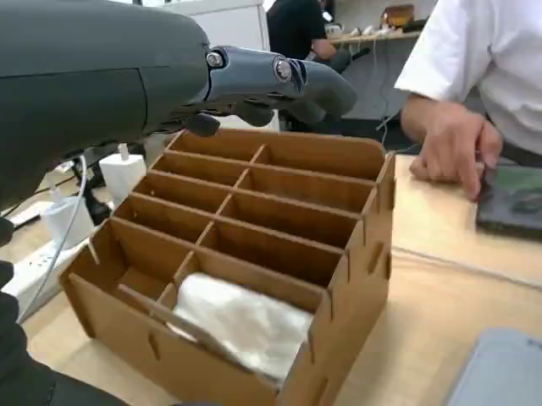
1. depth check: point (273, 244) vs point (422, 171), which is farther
point (422, 171)
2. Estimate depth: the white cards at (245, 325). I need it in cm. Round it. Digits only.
21
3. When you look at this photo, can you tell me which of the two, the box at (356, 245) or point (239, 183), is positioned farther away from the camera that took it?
point (239, 183)
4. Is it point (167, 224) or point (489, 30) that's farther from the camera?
point (489, 30)
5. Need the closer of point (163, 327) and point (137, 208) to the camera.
point (163, 327)
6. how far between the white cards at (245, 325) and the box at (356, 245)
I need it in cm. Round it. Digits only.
8
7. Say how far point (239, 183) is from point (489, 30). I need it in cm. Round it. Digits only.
61
